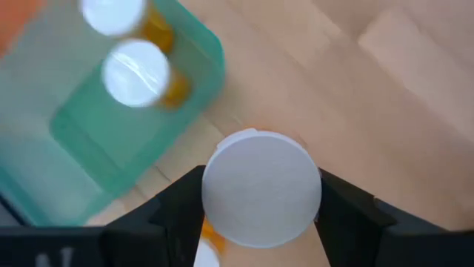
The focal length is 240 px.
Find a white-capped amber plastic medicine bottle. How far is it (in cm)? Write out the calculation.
Position in the image: (261, 188)
Edge pixels: (202, 179), (320, 199)
Size in pixels = sqrt((320 - 202)**2 + (199 - 179)**2) = 120 px
Real size ~ 4.4 cm
Depth = focal length * real size / size in pixels = 240 * 4.4 / 120 = 8.8 cm
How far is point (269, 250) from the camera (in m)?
0.219
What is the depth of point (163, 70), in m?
0.159
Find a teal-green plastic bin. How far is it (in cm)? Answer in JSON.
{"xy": [89, 159], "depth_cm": 23.8}
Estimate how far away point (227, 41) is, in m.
0.224
